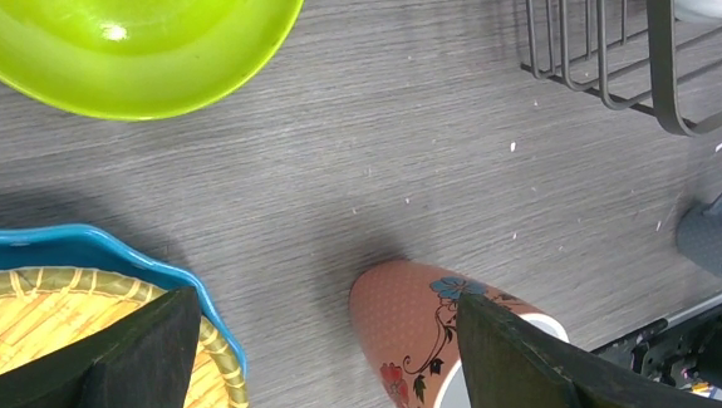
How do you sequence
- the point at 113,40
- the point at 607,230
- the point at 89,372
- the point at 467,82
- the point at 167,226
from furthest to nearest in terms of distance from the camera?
1. the point at 607,230
2. the point at 467,82
3. the point at 167,226
4. the point at 113,40
5. the point at 89,372

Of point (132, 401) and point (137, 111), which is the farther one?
point (137, 111)

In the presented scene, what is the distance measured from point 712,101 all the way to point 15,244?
475mm

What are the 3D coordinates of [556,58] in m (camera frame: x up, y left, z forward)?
(0.088, -0.119, 0.340)

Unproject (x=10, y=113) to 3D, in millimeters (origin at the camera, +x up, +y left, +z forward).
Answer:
(35, 137, 207)

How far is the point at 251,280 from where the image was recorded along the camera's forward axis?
27.9 cm

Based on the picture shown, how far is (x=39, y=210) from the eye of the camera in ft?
0.724

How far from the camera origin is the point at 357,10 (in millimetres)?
268

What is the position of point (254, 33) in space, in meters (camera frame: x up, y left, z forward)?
(0.072, 0.046, 0.233)

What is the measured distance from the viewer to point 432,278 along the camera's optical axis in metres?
0.272

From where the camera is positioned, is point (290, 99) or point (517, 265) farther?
point (517, 265)

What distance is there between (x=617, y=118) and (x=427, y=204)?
161 mm

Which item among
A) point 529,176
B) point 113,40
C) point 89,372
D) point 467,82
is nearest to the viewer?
point 89,372

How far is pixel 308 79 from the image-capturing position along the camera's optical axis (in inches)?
10.41

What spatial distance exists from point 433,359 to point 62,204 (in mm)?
171

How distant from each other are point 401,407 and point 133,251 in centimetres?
13.8

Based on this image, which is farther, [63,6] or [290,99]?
[290,99]

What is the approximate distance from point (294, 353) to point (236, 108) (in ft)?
0.464

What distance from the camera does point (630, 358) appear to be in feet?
1.591

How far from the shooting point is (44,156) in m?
0.216

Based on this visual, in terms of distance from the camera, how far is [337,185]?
28.8cm

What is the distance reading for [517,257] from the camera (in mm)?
374

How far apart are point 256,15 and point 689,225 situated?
0.395 m
